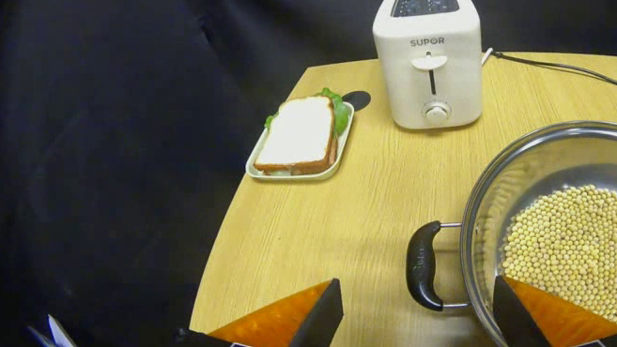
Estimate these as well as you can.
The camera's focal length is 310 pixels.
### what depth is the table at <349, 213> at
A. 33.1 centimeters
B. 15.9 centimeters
A.

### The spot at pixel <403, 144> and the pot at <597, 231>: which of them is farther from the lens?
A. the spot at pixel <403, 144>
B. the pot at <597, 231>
A.

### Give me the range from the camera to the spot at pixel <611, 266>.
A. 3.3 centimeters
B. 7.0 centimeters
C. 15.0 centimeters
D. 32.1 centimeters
C.

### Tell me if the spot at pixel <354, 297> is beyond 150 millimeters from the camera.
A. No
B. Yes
B.

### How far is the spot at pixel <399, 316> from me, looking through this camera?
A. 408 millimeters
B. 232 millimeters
B.

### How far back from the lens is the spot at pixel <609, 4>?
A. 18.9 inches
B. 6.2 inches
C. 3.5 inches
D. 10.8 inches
D.

